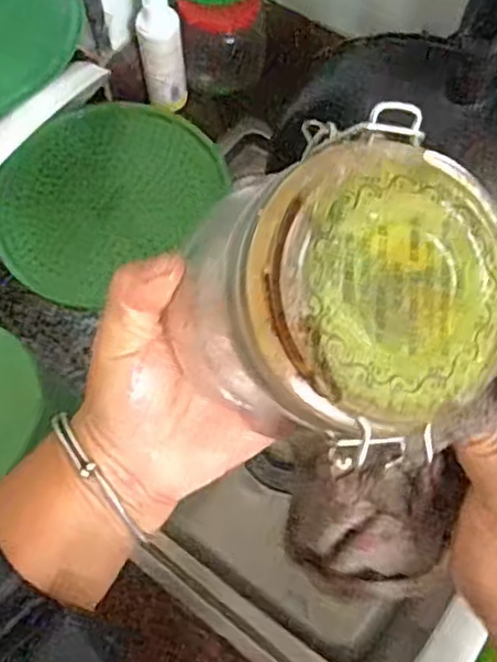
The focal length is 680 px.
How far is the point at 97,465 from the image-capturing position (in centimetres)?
28.8

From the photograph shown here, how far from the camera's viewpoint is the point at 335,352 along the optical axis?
0.651 feet

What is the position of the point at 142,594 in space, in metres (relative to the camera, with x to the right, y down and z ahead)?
(-0.075, 0.187, 0.482)

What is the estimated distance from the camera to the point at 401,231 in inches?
8.18

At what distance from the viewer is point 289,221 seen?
20.1 centimetres

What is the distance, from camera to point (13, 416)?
41.7 cm

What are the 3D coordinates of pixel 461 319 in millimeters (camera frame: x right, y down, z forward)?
(66, -4, 213)

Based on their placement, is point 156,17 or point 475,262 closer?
point 475,262

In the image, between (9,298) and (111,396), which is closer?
(111,396)

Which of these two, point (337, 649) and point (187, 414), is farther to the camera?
point (337, 649)

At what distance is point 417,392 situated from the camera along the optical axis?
20.7 cm

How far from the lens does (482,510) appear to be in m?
0.25

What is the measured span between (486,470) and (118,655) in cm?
33.2

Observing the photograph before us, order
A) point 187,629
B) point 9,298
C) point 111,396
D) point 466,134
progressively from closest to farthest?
point 111,396, point 466,134, point 187,629, point 9,298

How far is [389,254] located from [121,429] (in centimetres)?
13.7

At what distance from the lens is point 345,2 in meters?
0.60

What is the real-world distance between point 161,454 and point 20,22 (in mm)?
324

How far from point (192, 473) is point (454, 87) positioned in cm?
27.3

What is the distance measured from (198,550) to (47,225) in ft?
1.19

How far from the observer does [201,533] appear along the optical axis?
706 millimetres

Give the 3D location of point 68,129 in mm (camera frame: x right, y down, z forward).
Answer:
(-141, -158, 527)

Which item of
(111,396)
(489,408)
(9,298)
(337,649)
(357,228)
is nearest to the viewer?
(357,228)

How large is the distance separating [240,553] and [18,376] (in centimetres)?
37.0
